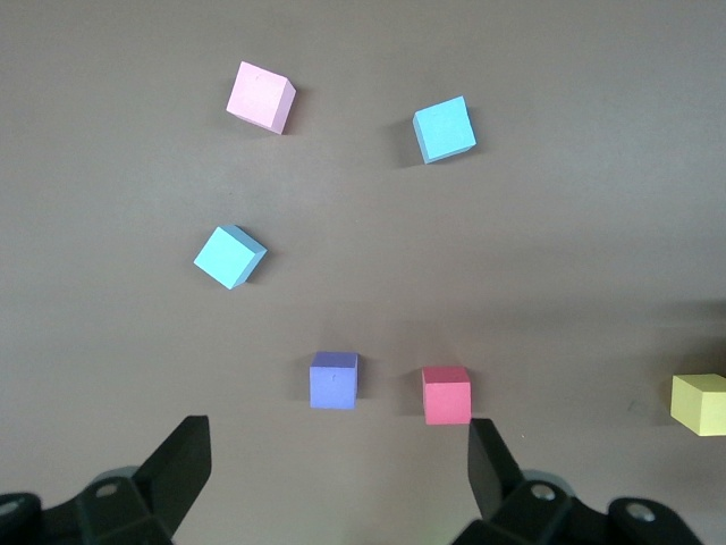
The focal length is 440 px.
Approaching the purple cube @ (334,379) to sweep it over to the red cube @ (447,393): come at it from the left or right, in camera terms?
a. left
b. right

a

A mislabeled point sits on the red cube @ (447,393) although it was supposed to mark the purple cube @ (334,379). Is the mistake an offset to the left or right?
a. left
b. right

b

